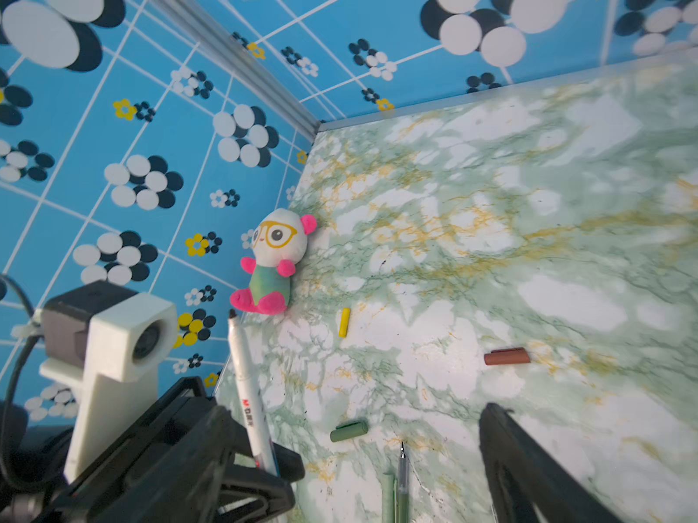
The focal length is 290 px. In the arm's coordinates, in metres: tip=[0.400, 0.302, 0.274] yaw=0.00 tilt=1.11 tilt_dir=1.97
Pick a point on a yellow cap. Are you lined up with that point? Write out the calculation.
Yellow cap: pixel (344, 323)
Spot straight below the gripper: (522, 422)
Offset right in the picture ≈ -0.210 m
Offset up in the picture ≈ 0.126 m
Picture right, in the arm's axes = (cos(yaw), sin(yaw)) = (cos(0.00), sin(0.00)) = (1.000, 0.000)
Picture up, in the arm's axes = (-sin(yaw), cos(yaw)) = (0.000, 1.000)
Move = offset right × picture right + offset up × picture up = -0.210 × (1.000, 0.000) + 0.126 × (0.000, 1.000) = (-0.210, 0.126) m
Goal = tip + move = (0.400, 0.302) + (-0.210, 0.126) = (0.190, 0.428) m
Distance to move = √((-0.210)² + 0.126²) = 0.245 m
Lined up (within 0.02 m)? 0.245 ≥ 0.02, so no
